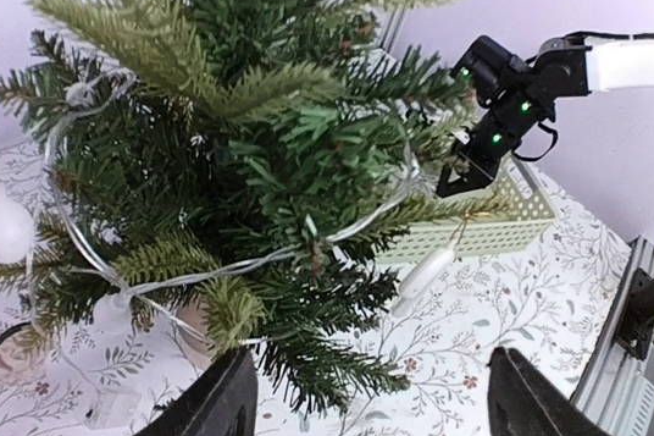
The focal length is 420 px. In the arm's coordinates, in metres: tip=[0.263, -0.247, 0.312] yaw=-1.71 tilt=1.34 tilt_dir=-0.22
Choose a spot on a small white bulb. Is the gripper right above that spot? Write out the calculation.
Small white bulb: pixel (10, 232)
Spot straight below the gripper: below the image
Gap right in the image ≈ -0.092 m
Gap up in the image ≈ 0.003 m
Image right, in the arm's axes = (cos(yaw), sin(yaw)) = (cos(-1.71), sin(-1.71)) = (-0.139, -0.990)
Image up, in the arm's axes = (-sin(yaw), cos(yaw)) = (0.990, -0.139)
Move = gap right × image right + gap up × image up = -0.092 × (-0.139, -0.990) + 0.003 × (0.990, -0.139) = (0.016, 0.091) m
Goal = tip + move = (0.263, -0.247) + (0.016, 0.091) = (0.279, -0.156) m
Length of the move = √(0.016² + 0.091²) = 0.092 m
Lined up (within 0.02 m)? 0.092 ≥ 0.02, so no
